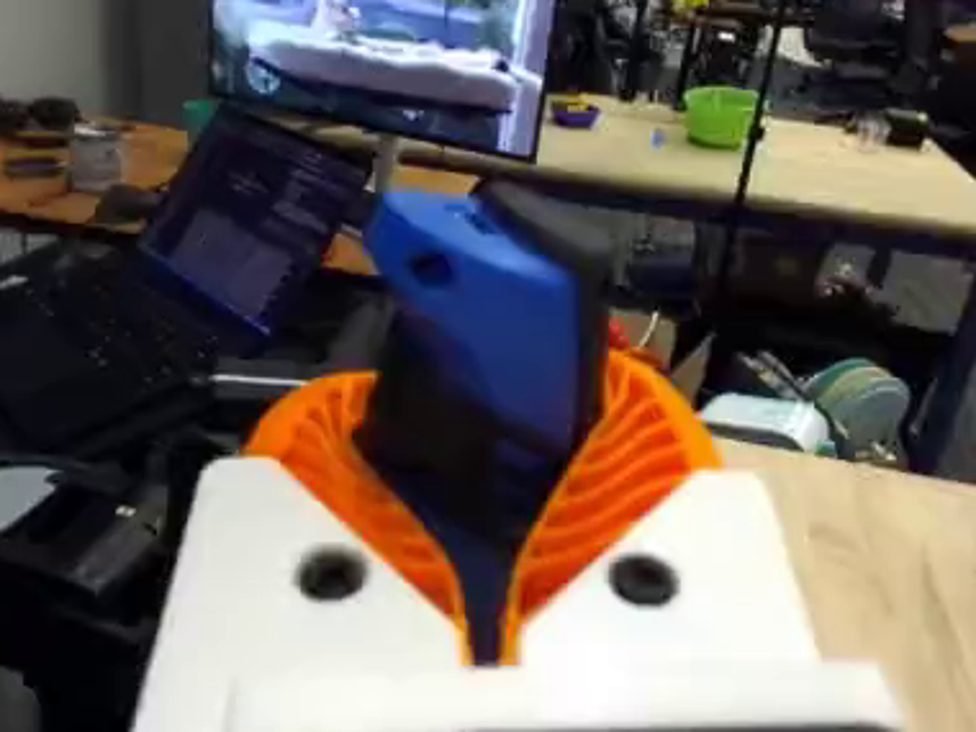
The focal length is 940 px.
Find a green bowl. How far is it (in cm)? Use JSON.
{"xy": [720, 106], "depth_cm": 255.1}
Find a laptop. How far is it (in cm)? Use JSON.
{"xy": [80, 342], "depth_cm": 93.5}
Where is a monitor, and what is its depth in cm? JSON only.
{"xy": [383, 3], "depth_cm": 155.8}
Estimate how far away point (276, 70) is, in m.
1.698
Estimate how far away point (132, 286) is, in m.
1.043
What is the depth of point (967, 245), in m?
2.058
